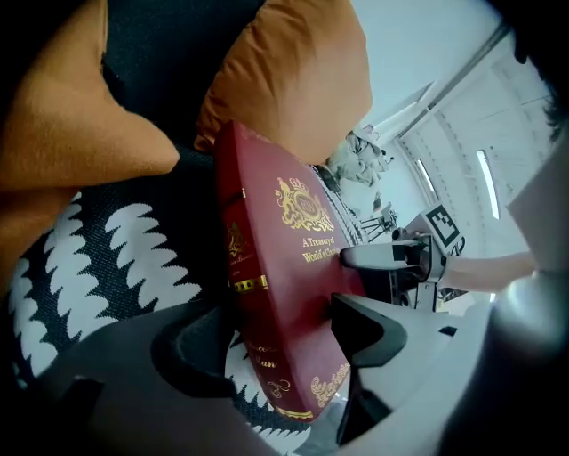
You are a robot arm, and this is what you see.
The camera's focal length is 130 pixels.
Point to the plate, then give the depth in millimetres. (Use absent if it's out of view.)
absent

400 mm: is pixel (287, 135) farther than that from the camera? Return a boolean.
False

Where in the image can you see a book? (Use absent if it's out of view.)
(282, 294)

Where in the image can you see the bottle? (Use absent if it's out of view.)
absent

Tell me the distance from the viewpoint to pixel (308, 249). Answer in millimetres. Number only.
111

